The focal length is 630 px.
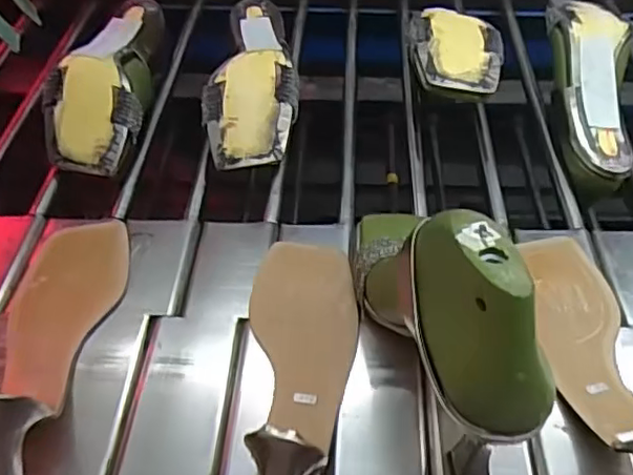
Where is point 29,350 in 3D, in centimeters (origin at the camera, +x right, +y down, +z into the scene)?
(-19.2, 7.6, 43.0)

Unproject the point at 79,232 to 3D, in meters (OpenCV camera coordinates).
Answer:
(-0.182, -0.004, 0.493)

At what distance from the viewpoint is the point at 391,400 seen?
0.414 metres

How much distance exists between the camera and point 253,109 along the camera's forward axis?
1.836 ft

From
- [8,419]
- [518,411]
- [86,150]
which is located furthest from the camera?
[86,150]

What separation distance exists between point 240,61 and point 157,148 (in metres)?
0.348

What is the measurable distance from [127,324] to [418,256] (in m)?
0.218

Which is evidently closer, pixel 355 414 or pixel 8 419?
pixel 8 419

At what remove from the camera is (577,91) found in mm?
566

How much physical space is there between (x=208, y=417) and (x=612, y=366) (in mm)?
269

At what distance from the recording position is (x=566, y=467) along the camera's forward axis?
38.0 centimetres

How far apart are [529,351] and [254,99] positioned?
0.363 meters

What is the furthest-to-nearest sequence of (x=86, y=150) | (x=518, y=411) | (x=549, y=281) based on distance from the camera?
1. (x=86, y=150)
2. (x=549, y=281)
3. (x=518, y=411)

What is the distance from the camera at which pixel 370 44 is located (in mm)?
1045

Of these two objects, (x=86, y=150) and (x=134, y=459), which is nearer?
(x=134, y=459)

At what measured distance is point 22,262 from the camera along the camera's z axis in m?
0.499

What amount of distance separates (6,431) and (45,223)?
0.222 metres

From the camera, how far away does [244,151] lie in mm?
552

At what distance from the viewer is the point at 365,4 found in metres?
0.831

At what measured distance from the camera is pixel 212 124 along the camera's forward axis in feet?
1.829

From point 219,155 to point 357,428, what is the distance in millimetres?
268

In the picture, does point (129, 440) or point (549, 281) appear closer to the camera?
point (129, 440)

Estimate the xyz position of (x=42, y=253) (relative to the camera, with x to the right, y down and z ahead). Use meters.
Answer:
(-0.210, 0.013, 0.493)
